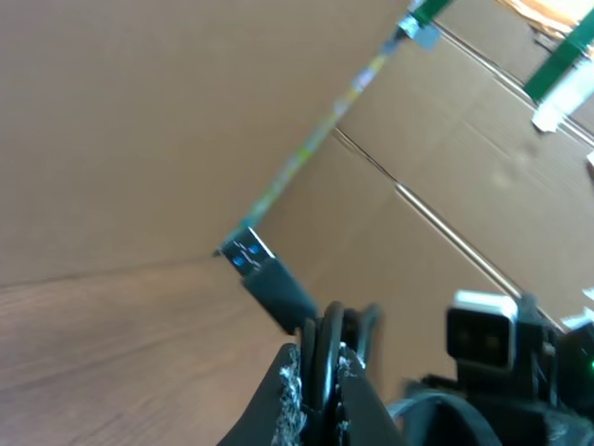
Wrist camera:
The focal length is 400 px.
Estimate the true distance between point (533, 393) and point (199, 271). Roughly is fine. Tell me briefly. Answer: Around 811 mm.
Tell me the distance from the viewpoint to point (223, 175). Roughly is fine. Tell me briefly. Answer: Roughly 817 mm from the viewpoint.
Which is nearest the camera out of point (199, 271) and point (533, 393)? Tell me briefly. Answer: point (533, 393)
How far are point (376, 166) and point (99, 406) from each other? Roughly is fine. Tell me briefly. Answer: I'd say 687 mm.
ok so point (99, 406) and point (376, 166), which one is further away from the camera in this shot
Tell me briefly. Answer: Point (376, 166) is deeper.
